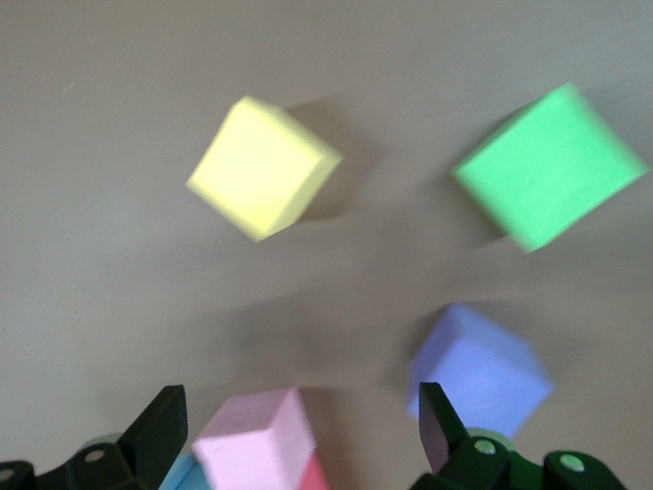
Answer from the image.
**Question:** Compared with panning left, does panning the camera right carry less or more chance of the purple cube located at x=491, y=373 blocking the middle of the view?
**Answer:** More

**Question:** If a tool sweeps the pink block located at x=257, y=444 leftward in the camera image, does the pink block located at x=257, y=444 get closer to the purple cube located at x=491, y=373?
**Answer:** No

